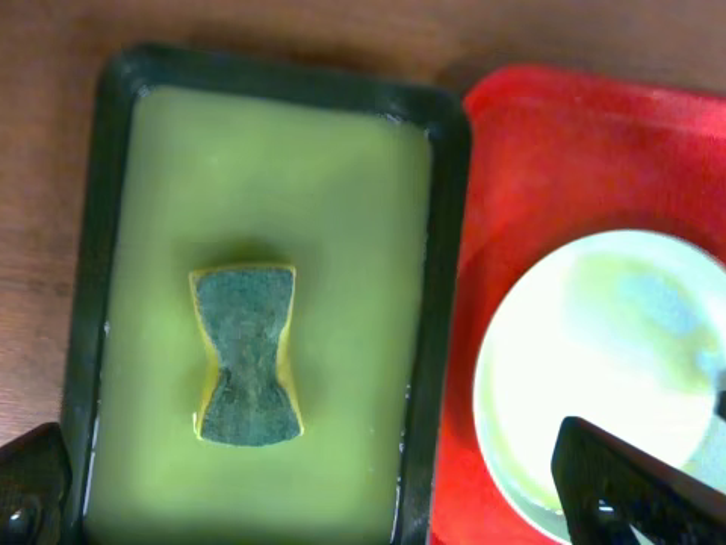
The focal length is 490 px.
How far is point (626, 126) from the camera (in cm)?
30.6
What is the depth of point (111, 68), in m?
0.236
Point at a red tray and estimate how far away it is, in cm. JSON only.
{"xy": [605, 153], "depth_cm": 30.4}
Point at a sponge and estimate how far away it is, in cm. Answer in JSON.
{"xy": [248, 415], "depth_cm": 25.1}
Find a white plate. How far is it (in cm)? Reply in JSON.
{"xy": [625, 333], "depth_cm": 30.2}
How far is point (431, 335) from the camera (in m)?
0.270
